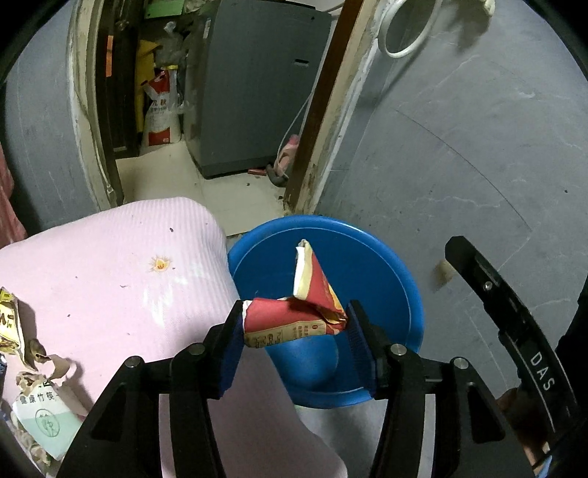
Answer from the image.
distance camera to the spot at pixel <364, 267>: 359 mm
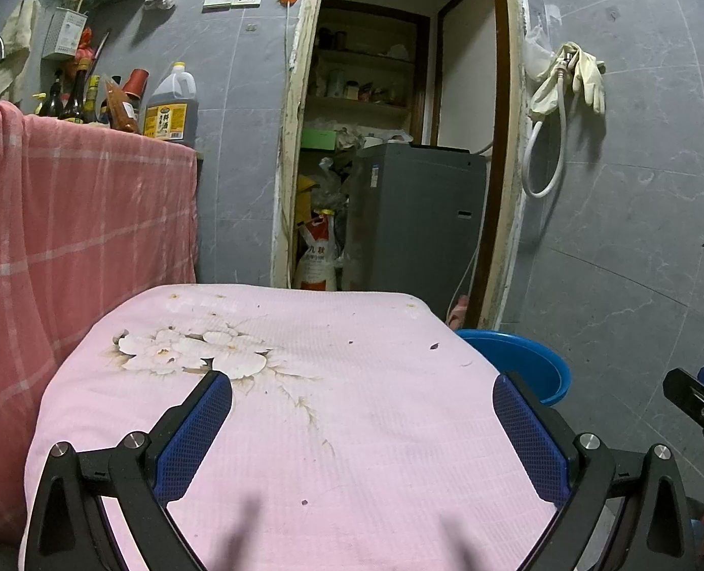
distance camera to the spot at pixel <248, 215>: 782 mm
